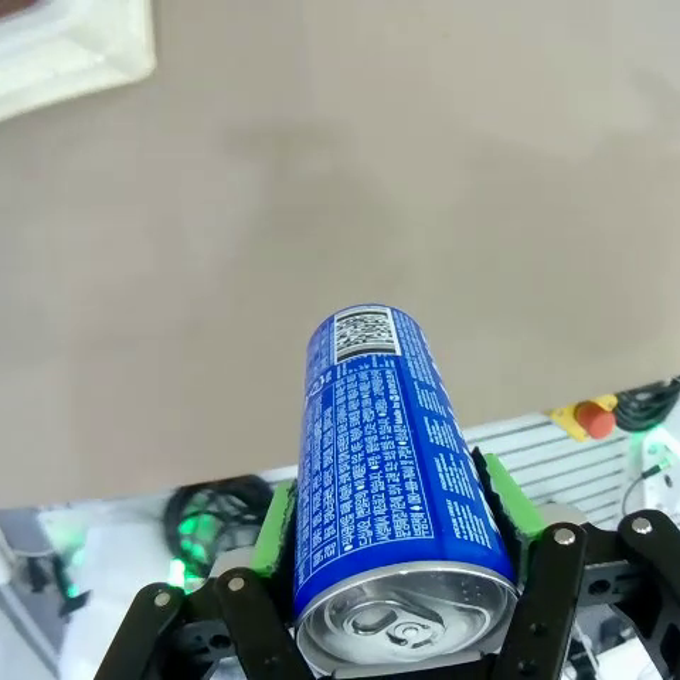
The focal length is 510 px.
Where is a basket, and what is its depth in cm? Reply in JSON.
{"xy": [30, 54], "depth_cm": 29.1}
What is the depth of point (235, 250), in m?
0.382
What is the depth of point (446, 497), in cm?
11.8
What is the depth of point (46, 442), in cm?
40.3
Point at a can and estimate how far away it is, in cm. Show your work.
Pixel: (387, 454)
Opposite edges: (296, 489), (483, 489)
Apparent span = 483 - 296 = 187 px
Actual span ≈ 5.1 cm
Distance from the camera = focal length · actual span / apparent span = 510 · 5.1 / 187 = 13.9 cm
